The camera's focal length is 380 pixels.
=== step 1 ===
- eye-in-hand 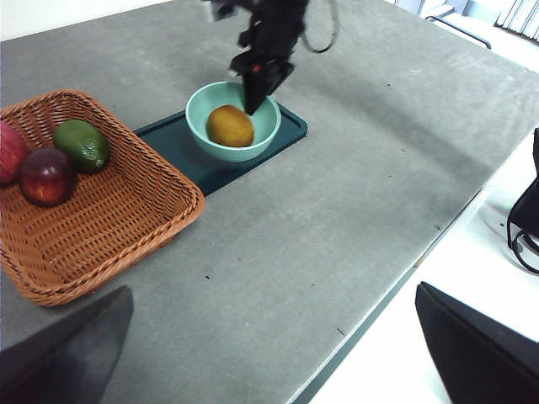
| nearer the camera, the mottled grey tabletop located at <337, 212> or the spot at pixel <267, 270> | The spot at pixel <267, 270> |
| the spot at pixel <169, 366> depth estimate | 37 centimetres |
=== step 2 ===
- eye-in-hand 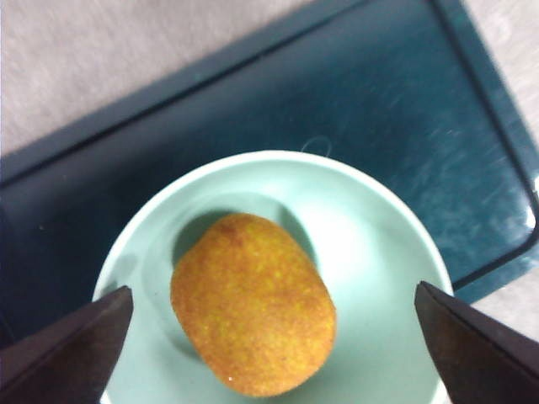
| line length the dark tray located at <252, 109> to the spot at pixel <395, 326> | 12 centimetres |
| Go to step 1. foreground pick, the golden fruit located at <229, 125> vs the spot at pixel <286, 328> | The spot at pixel <286, 328> |
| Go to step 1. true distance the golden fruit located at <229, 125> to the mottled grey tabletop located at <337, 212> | 19 centimetres |
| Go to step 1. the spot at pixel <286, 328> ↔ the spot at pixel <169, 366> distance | 12 centimetres |
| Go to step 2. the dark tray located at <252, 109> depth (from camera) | 19 centimetres |
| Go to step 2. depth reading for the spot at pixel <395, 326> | 16 centimetres |
